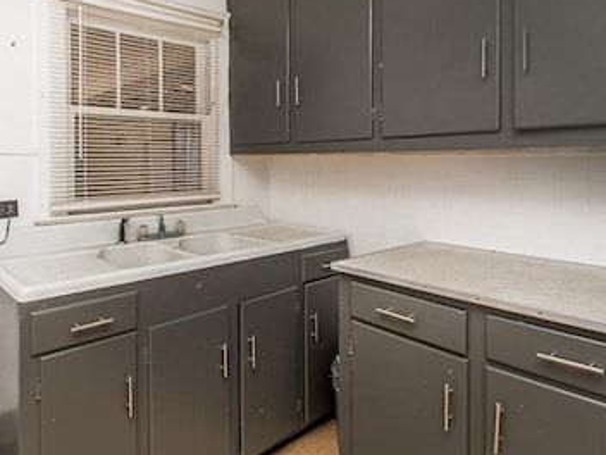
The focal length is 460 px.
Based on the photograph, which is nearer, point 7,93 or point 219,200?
point 7,93

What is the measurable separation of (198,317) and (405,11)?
150 cm

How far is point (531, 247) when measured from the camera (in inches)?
81.3

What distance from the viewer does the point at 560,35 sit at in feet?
4.98

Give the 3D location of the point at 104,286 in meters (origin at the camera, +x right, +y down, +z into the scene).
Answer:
(-0.71, 0.20, 1.58)

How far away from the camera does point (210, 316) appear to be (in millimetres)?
1938

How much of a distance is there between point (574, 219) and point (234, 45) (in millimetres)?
1913

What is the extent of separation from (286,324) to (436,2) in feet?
5.06

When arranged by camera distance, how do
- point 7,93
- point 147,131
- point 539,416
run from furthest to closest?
point 147,131 > point 7,93 > point 539,416

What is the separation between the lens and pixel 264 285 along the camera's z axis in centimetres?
215

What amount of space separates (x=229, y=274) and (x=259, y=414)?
0.68 meters

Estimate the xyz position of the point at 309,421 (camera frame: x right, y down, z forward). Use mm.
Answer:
(7, 958, 2461)

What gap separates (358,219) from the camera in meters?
2.60

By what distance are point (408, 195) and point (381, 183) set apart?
166 millimetres

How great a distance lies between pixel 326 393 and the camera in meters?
2.55

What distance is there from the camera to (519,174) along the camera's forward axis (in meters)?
2.07

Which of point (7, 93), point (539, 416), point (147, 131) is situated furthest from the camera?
point (147, 131)

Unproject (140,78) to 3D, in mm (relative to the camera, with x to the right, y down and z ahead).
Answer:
(-865, -788, 2283)

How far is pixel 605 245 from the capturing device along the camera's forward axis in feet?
6.19

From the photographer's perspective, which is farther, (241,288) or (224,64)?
(224,64)

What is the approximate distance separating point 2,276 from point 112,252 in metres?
0.59

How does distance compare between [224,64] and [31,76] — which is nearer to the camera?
[31,76]

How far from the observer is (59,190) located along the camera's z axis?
2008 mm
